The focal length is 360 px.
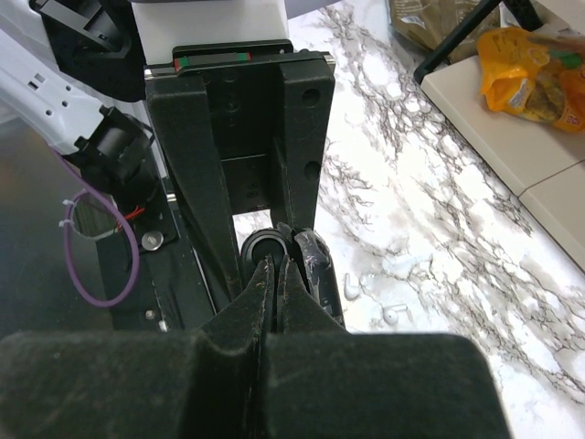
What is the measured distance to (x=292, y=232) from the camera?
0.158 m

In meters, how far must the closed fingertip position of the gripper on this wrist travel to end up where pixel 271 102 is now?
0.071

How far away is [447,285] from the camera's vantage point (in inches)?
17.46

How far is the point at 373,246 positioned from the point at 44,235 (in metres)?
0.468

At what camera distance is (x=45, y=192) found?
1.793 feet

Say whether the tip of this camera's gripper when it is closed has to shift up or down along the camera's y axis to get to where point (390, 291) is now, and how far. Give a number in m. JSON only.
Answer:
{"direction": "down", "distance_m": 0.067}

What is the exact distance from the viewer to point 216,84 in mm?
141

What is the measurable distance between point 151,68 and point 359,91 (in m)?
0.504

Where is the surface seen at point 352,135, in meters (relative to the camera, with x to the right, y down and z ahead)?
(0.088, -0.132, 0.552)

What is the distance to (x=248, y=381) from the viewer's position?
0.051m

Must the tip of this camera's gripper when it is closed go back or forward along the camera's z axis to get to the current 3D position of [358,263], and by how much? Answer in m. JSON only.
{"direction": "forward", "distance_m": 0.315}

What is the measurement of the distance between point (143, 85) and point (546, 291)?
483mm

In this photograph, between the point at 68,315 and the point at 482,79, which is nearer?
the point at 68,315

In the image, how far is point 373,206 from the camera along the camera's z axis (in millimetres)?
498

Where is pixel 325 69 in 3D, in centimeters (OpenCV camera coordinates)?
(1.2, -6.0, 14.1)

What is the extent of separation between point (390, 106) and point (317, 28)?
0.226 m

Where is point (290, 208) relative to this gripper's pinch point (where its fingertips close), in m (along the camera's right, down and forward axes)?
(0.004, -0.026, 0.016)

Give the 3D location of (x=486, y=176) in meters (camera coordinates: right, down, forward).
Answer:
(0.272, -0.064, 0.505)

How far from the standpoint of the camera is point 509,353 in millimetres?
405

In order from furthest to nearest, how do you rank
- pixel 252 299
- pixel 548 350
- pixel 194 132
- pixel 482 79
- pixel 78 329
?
1. pixel 482 79
2. pixel 78 329
3. pixel 548 350
4. pixel 194 132
5. pixel 252 299

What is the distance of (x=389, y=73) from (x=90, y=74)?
49.6 cm

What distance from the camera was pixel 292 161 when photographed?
157 millimetres

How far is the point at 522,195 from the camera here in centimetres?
47.3

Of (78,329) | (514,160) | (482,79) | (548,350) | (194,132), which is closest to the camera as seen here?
(194,132)

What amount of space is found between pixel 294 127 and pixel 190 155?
44 mm

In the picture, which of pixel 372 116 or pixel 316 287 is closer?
pixel 316 287

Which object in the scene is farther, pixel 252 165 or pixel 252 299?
pixel 252 165
